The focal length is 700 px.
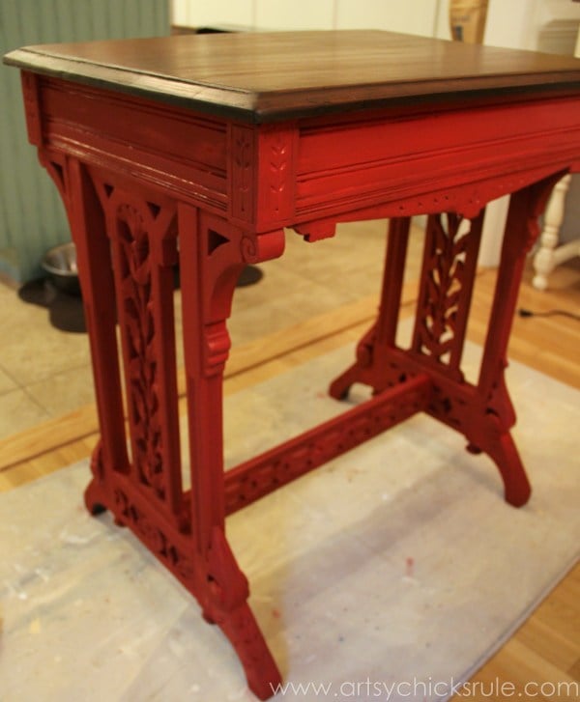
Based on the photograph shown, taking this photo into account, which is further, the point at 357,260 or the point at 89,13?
the point at 357,260

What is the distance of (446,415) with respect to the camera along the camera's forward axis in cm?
164

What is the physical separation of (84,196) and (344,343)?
121 cm

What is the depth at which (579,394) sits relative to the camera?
6.31 ft

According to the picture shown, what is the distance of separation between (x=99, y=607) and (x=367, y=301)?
4.84ft

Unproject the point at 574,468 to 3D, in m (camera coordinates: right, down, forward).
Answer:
(0.67, 0.28, 1.64)

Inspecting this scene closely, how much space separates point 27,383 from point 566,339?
1.63 m

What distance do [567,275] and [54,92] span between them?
2.21m

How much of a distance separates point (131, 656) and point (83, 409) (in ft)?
2.48

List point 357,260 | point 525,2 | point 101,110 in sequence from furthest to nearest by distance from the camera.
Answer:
point 357,260
point 525,2
point 101,110

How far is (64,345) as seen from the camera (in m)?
2.08

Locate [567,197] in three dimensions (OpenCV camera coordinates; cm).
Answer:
(112, -62, 282)

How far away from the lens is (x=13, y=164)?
226cm

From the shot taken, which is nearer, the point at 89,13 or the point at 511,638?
the point at 511,638

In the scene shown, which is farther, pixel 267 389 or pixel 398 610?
pixel 267 389

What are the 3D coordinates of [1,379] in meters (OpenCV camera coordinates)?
(-0.78, 0.08, 1.90)

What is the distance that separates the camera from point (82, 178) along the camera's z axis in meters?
1.06

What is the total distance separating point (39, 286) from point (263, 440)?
46.2 inches

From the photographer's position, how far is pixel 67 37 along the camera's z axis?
2.19 meters

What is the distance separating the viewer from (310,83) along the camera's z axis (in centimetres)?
77

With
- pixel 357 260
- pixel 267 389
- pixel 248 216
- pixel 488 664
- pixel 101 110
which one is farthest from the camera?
pixel 357 260

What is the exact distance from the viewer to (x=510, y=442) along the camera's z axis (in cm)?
153

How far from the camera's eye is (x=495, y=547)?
1403 mm
